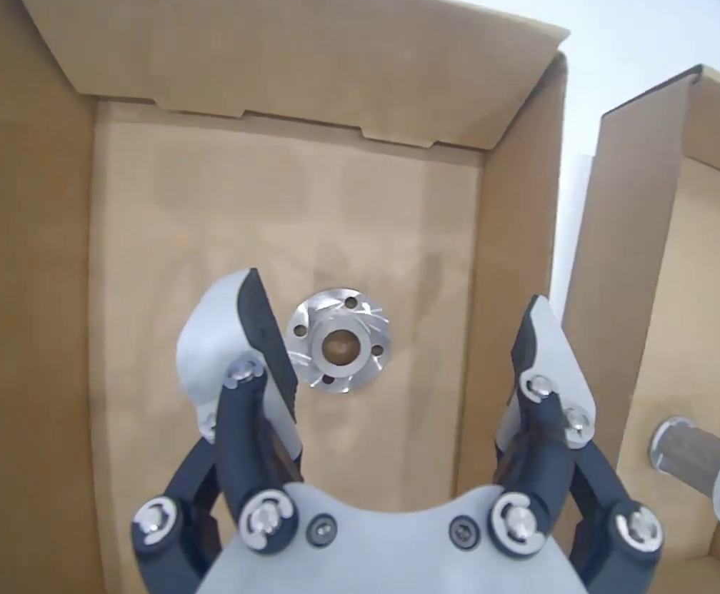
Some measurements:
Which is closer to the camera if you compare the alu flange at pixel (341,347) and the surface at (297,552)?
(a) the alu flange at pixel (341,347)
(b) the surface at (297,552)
b
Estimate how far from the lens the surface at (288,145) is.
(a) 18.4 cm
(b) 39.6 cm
a
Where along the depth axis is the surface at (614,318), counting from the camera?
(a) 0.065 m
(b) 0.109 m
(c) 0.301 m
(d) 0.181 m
d
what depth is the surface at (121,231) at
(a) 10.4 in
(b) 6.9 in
b
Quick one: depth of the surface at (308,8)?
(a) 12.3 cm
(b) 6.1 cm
a
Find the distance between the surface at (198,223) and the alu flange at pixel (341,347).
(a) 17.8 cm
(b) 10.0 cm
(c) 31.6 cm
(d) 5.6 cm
b
